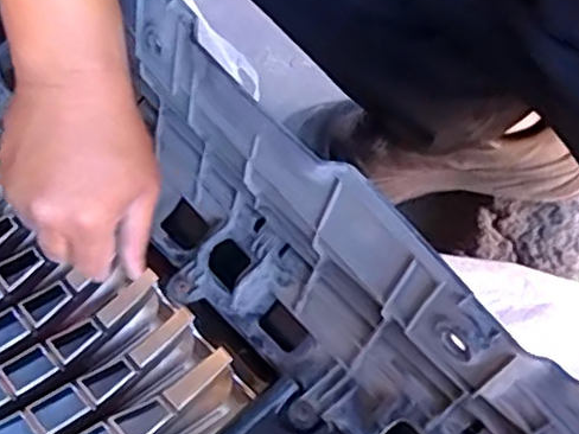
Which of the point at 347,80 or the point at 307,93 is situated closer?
the point at 347,80

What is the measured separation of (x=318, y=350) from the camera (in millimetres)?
446

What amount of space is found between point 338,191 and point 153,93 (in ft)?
0.607

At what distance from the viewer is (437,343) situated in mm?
327

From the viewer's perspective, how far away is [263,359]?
465 millimetres

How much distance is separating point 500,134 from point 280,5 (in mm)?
193

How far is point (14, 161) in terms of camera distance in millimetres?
375

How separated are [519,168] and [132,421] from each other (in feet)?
1.196

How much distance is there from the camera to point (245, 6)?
2.506 ft

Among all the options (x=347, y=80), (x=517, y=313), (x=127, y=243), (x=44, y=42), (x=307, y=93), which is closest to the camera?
(x=44, y=42)

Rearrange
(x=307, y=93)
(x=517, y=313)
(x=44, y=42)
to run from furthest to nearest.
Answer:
(x=307, y=93)
(x=517, y=313)
(x=44, y=42)

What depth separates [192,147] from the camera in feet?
1.546

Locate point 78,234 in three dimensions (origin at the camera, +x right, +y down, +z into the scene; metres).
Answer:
(-0.115, 0.009, 0.376)

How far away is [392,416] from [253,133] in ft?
0.561

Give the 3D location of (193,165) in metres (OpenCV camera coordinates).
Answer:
(-0.065, -0.035, 0.478)

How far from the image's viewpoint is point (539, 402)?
0.308m

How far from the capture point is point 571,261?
0.602 metres

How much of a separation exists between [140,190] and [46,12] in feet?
0.357

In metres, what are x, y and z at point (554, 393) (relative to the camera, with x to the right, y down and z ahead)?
(0.104, 0.070, 0.298)

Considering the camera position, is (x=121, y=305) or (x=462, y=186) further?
(x=462, y=186)

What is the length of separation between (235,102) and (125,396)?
9.37 inches

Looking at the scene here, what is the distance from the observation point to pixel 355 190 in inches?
13.12

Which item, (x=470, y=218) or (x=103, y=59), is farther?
(x=470, y=218)
